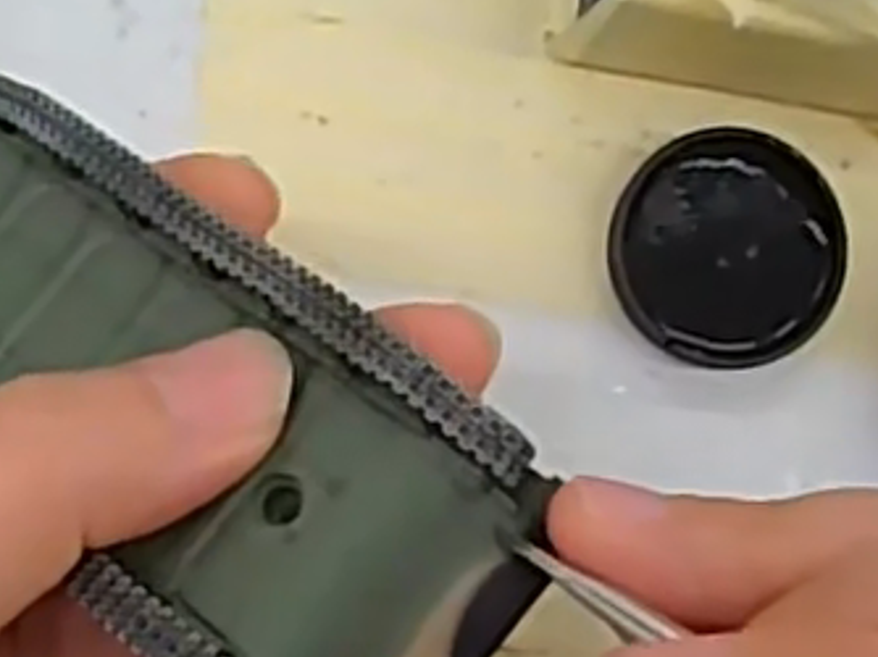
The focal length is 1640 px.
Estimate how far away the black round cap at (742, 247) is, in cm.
25.2
